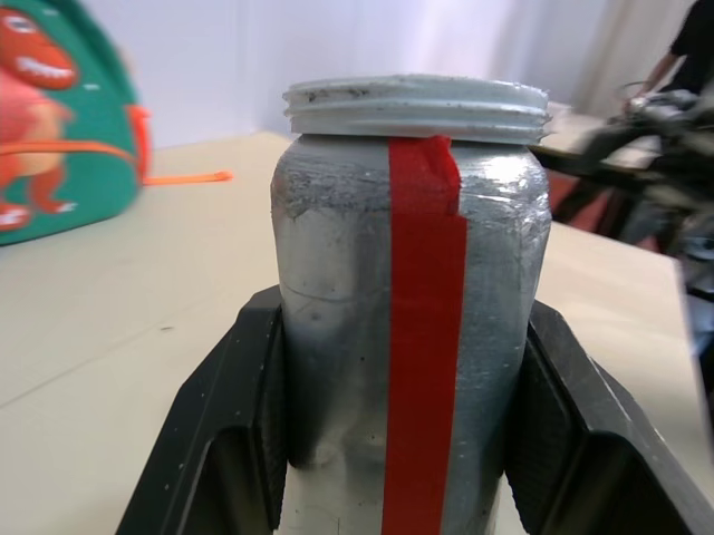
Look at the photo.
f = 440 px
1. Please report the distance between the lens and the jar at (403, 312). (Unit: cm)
I'd say 6cm.
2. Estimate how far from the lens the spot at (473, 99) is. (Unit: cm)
I'd say 6cm.
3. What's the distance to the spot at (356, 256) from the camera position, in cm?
Its depth is about 6cm.
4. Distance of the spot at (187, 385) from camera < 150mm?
yes
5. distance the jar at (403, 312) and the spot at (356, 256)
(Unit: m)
Estimated: 0.01m.
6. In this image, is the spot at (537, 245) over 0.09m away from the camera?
no
